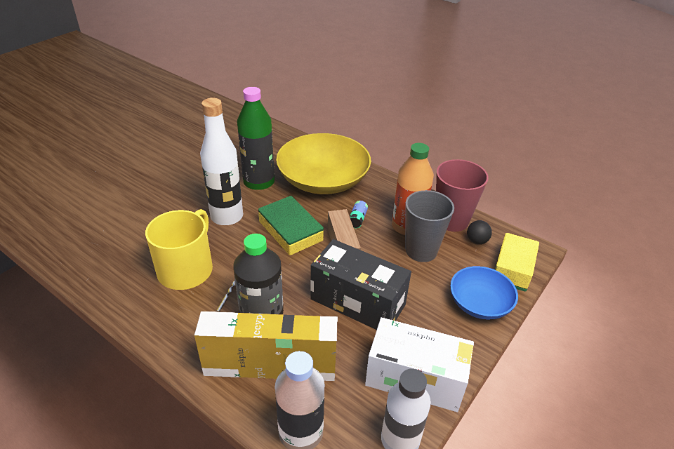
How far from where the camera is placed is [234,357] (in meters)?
0.714

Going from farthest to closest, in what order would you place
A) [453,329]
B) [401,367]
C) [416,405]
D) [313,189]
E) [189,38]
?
[189,38] → [313,189] → [453,329] → [401,367] → [416,405]

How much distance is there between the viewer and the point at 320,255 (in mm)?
817

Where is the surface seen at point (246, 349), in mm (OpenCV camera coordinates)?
(-117, 163, 702)

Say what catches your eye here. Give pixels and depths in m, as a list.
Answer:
- bottle (255, 142): 0.989 m
- cup (461, 196): 0.919 m

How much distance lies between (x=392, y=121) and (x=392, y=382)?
77.81 inches

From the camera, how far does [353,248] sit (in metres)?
0.831

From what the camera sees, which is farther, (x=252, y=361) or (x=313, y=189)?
(x=313, y=189)

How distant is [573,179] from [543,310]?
30.68 inches

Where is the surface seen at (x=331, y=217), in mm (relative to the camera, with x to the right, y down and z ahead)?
(-10, -13, 942)

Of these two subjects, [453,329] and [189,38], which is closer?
[453,329]

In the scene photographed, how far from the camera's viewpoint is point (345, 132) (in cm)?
247.4

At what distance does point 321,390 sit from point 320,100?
222.7 cm

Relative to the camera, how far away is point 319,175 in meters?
1.096

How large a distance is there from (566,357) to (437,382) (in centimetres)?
106.2

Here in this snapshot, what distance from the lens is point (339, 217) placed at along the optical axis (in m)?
0.941

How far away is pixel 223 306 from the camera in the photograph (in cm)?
83.8

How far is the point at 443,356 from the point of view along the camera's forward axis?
698 mm
